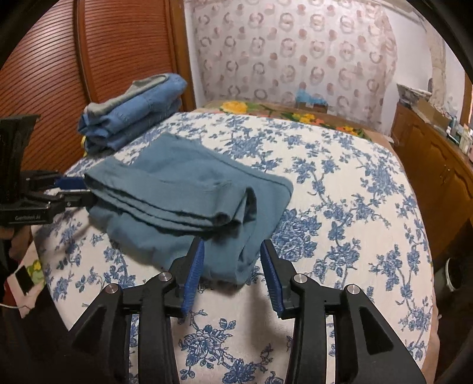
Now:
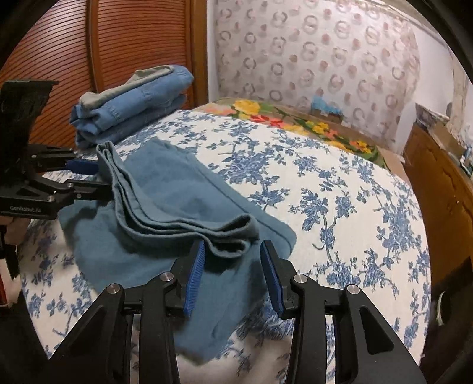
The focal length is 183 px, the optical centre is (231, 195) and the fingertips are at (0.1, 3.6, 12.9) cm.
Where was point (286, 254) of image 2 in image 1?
[286, 199]
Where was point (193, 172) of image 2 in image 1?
[203, 155]
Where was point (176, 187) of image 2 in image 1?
[192, 165]
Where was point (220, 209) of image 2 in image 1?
[229, 175]
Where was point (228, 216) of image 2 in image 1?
[236, 179]
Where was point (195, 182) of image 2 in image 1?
[205, 161]
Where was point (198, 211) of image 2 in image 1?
[213, 178]
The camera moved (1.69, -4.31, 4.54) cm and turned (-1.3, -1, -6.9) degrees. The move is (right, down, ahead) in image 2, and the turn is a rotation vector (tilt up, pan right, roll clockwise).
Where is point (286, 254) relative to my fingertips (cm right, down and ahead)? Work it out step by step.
Same point in image 1: (286, 199)
Lens distortion: too large to triangulate
Estimated depth ≈ 13.8 cm
Right of the camera ≈ 4.4 cm
Down from the camera ≈ 4.8 cm
From the fingertips = (right, down, depth) − fingertips = (4.4, 4.8, 13.8) − (0.1, 3.6, 12.9) = (4.3, 1.2, 0.9) cm
Between the fingers? maybe
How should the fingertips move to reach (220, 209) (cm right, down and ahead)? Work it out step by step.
Same point in image 1: (229, 175)
Lens distortion: small
Corrected for the turn = (229, 175) rotated by (1.3, 1, 6.9) degrees = (235, 171)
Disparity in y = 171 − 209 = -38 px
Pixels from centre = 171 − 195 = -24 px
Depth = (focal length × move down − pixels from centre × move ahead) / disparity = (183 × (-4.31) − (-24) × 4.54) / (-38) = (-788.73 − (-108.96)) / (-38) = -679.77 / (-38) = 17.9 cm
Right of the camera = (x − centre x) × depth / focal length = (220 − 231) × 17.9 / 183 = -1.1 cm
Down from the camera = (y − centre y) × depth / focal length = (209 − 195) × 17.9 / 183 = 1.4 cm
From the fingertips = (right, down, depth) − fingertips = (-1.1, 1.4, 17.9) − (0.1, 3.6, 12.9) = (-1.2, -2.2, 5.0) cm
Between the fingers? no
